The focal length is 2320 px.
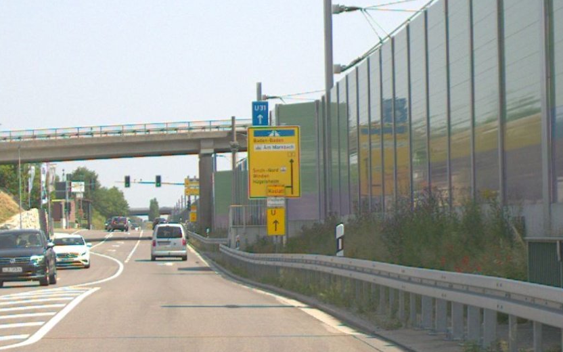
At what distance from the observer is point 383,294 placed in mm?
36970

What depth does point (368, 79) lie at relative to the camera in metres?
75.8

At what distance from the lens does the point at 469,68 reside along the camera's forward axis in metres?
50.1

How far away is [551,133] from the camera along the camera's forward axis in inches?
1567

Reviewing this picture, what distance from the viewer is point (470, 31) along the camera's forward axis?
50.1m

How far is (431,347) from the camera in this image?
24421mm

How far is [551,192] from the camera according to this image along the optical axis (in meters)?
40.0

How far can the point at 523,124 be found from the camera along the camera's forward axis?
4256 centimetres

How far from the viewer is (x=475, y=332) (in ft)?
81.5
